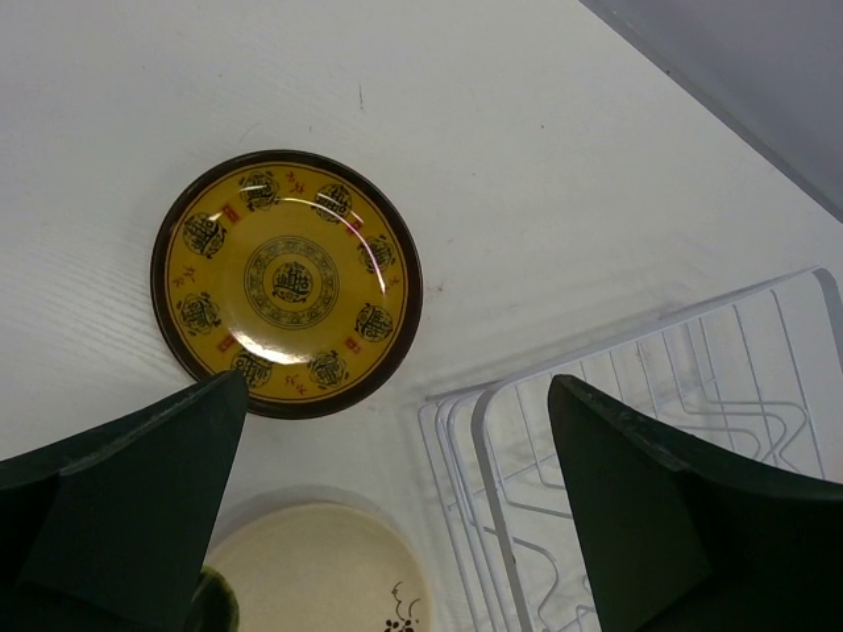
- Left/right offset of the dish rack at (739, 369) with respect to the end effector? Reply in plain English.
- It comes to 11.9in right.
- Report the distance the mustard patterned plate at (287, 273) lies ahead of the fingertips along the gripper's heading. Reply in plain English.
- Estimated 5.1in.
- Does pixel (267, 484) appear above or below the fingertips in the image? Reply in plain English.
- Pixel (267, 484) appears below the fingertips in the image.
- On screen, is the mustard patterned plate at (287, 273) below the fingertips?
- No.
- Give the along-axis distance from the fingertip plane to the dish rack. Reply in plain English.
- Something like 7.3in.
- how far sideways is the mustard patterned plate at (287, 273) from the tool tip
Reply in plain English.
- My estimate is 2.7in left.
